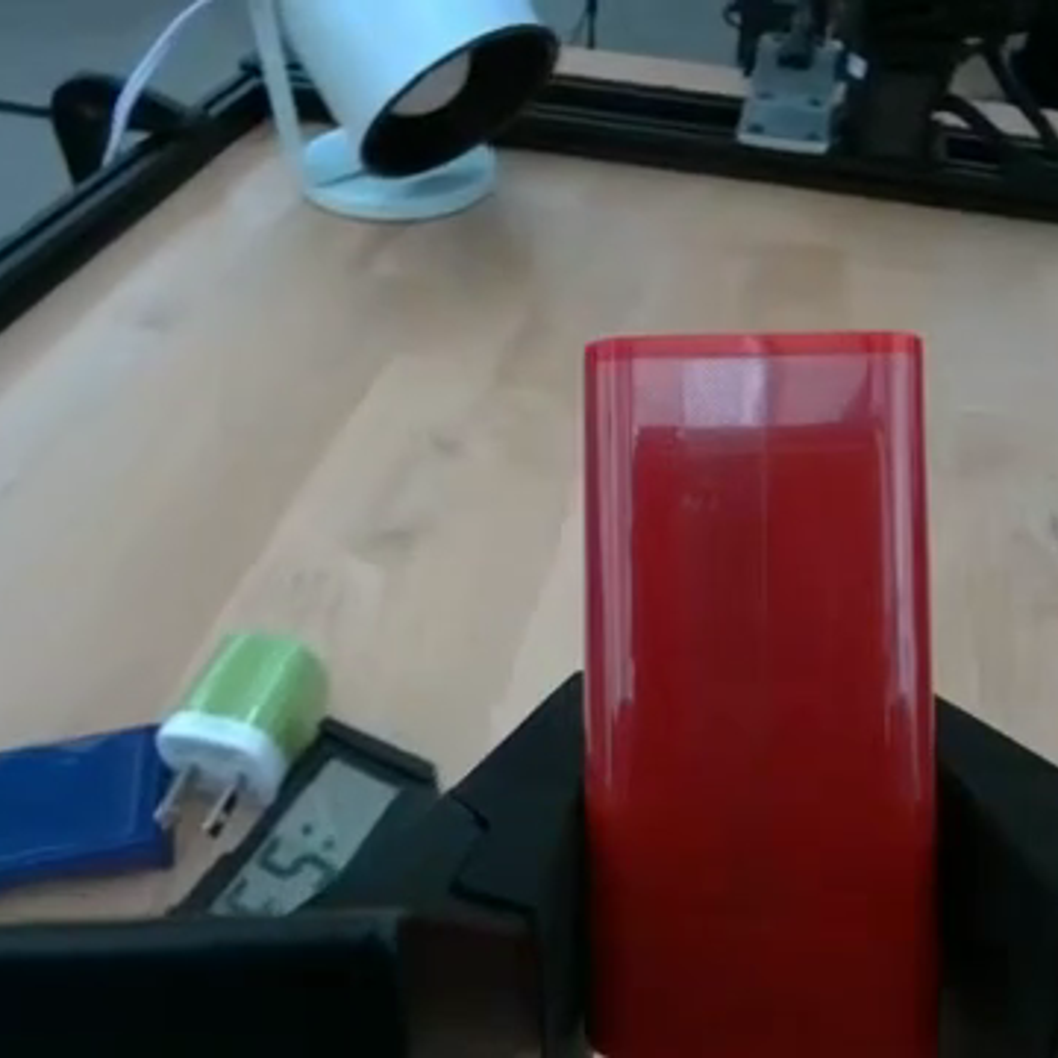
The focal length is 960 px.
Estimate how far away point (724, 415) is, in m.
0.072
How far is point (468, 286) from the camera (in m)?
0.437
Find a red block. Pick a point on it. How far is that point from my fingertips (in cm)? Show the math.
Where the fingertips would meet: pixel (727, 705), depth ≈ 11.0 cm
Red block: pixel (759, 677), depth ≈ 7.1 cm
Ahead = object depth - fingertip depth = 7.1 - 11.0 = -3.9 cm
Right of the fingertips ≈ -0.1 cm
Down from the fingertips ≈ -0.9 cm
Total distance = √(ahead² + right² + down²) = √((-3.9)² + (-0.1)² + (-0.9)²) = 4.0 cm
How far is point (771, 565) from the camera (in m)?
0.072
